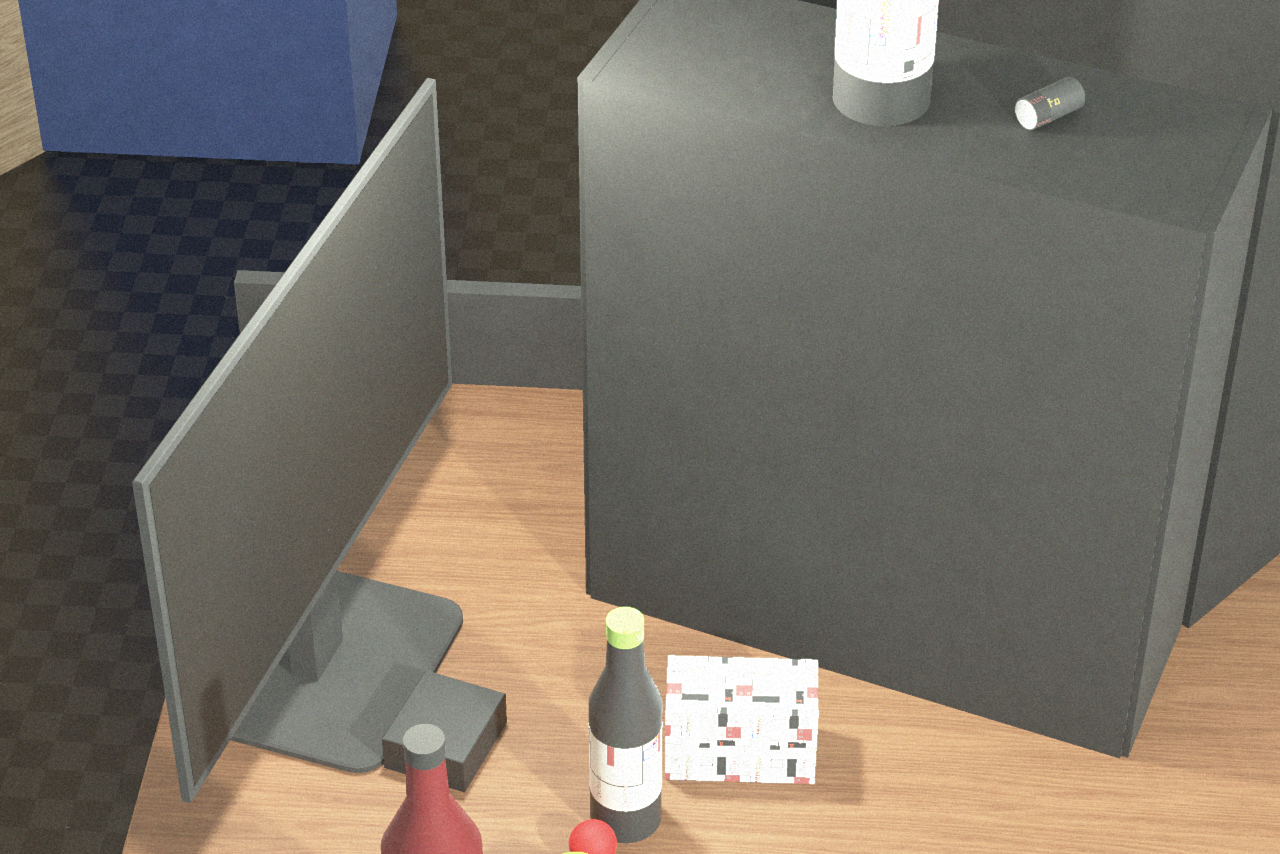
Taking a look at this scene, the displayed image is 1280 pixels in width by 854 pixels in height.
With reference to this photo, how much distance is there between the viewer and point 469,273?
4.35 metres

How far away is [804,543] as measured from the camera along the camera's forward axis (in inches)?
95.74

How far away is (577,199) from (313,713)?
2129 mm

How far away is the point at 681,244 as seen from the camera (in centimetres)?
228.1

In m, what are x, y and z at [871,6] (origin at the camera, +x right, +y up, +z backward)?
(0.172, 0.313, -2.108)

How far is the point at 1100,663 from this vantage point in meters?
2.38

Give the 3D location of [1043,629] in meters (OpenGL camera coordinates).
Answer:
(0.339, -0.170, -2.380)

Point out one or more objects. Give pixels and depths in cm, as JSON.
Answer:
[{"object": "box", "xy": [459, 719], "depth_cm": 241.9}]

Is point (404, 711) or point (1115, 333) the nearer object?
point (1115, 333)

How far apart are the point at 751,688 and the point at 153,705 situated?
1467mm

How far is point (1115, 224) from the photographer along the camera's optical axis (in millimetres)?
2098

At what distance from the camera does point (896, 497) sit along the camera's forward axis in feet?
7.73

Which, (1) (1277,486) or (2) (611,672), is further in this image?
(1) (1277,486)

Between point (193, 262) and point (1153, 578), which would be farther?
point (193, 262)

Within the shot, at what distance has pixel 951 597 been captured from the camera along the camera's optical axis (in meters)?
2.40

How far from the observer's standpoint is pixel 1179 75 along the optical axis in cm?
359.6

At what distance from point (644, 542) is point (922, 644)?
0.862 feet

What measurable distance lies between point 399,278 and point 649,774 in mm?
480
